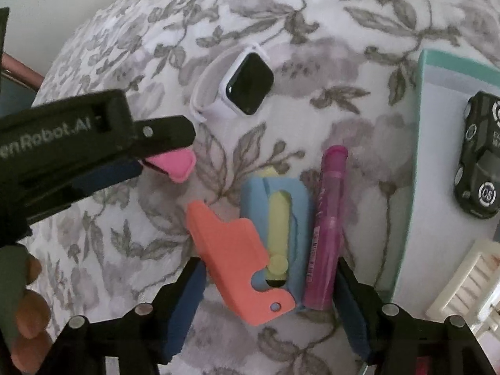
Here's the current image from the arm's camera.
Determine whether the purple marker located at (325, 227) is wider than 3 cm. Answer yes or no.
no
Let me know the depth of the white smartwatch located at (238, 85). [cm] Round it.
about 14 cm
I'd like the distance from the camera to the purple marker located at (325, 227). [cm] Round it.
about 10 cm
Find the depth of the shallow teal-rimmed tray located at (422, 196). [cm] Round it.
about 11 cm
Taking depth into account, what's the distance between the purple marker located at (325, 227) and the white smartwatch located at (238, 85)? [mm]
about 96 mm
